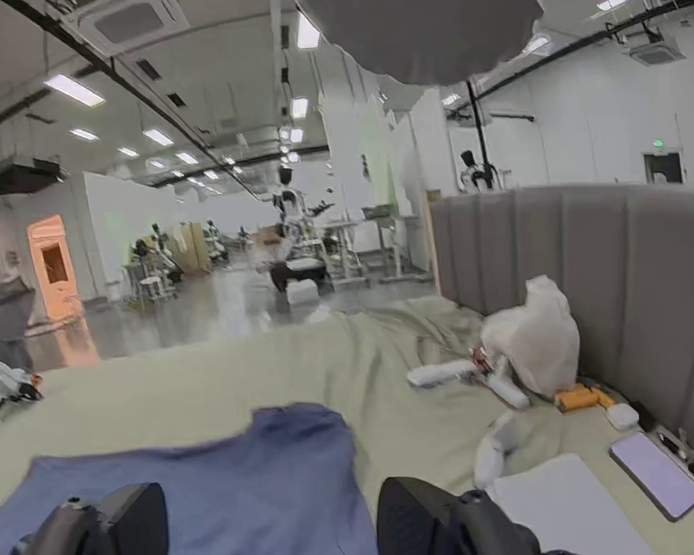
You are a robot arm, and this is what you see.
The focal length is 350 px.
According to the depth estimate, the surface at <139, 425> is 0.593 m from the camera.
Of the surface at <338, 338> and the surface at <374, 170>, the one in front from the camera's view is the surface at <338, 338>.
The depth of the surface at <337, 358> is 0.841 m.
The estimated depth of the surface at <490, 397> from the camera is 0.579 m.
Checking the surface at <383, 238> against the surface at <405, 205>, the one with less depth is the surface at <405, 205>.
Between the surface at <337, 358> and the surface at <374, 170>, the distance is 3.846 m.
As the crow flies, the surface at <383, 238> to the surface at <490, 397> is 4.617 m.
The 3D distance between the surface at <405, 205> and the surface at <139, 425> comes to 3.676 m.
